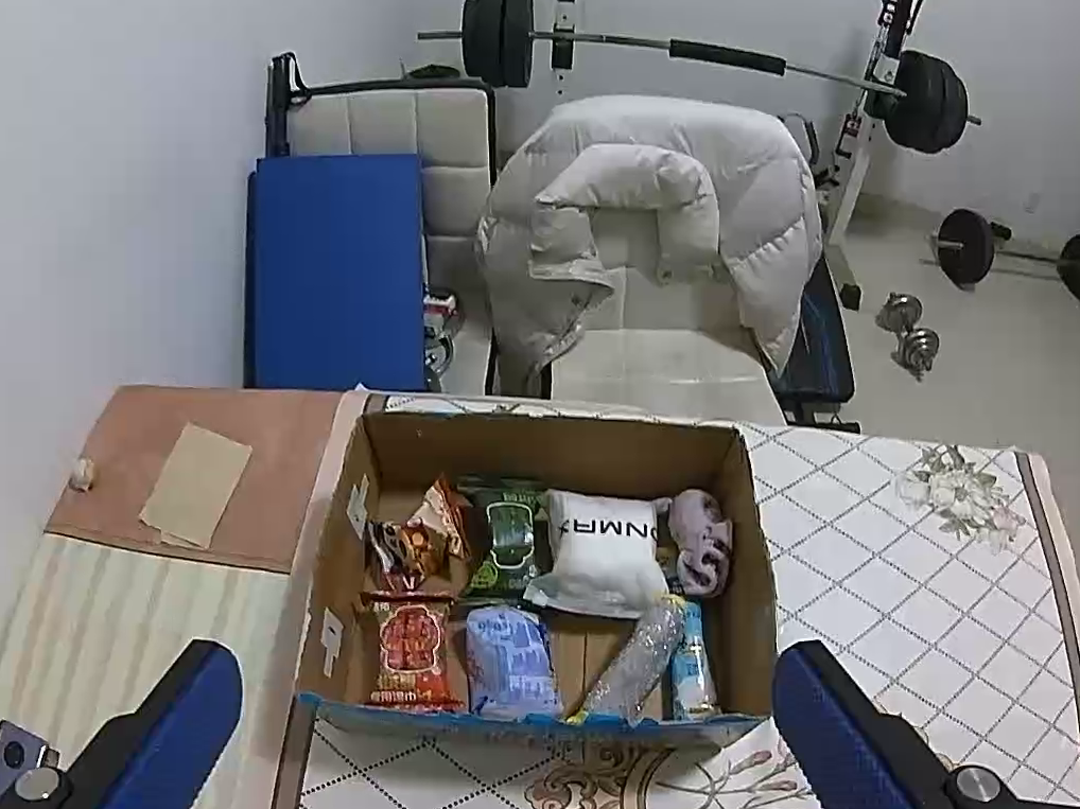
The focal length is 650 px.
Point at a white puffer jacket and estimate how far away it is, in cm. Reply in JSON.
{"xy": [667, 210], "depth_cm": 97.0}
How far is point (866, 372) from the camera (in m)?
1.671
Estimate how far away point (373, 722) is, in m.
0.446
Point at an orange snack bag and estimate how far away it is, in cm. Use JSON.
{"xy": [430, 534], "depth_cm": 54.1}
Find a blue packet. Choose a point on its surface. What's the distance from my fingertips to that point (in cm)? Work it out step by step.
Where the fingertips would meet: at (503, 623), depth ≈ 13.1 cm
Blue packet: at (516, 657), depth ≈ 48.4 cm
Ahead = object depth − fingertip depth = 48.4 − 13.1 = 35.3 cm
Right of the fingertips ≈ 0.9 cm
Down from the fingertips ≈ 12.2 cm
Distance = √(ahead² + right² + down²) = √(35.3² + 0.9² + 12.2²) = 37.4 cm
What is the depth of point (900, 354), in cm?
169.9
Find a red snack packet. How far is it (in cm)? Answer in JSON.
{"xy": [412, 652], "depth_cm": 48.9}
